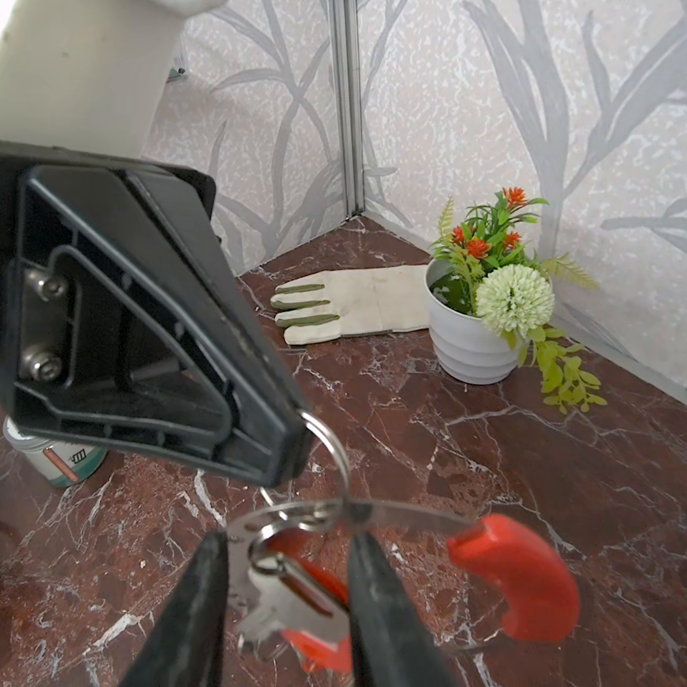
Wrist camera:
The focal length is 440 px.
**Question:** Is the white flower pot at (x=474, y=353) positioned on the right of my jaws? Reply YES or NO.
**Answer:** YES.

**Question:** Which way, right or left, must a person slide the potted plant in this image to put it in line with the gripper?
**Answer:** left

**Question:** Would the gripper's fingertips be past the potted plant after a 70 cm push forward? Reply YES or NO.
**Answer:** YES.

